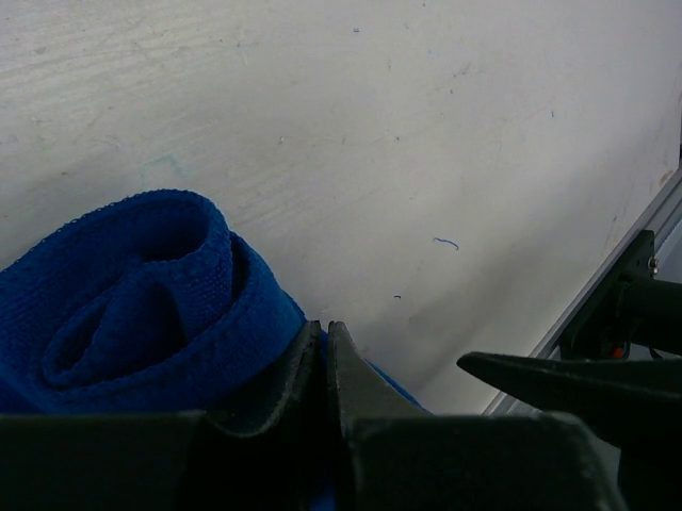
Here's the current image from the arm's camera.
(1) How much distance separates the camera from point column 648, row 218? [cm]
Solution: 46 cm
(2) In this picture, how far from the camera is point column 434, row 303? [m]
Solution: 0.23 m
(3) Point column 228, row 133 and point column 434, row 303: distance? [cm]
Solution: 14 cm
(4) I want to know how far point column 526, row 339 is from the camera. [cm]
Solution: 31 cm
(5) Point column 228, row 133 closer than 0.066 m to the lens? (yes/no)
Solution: no
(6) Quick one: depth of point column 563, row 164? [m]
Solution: 0.30 m
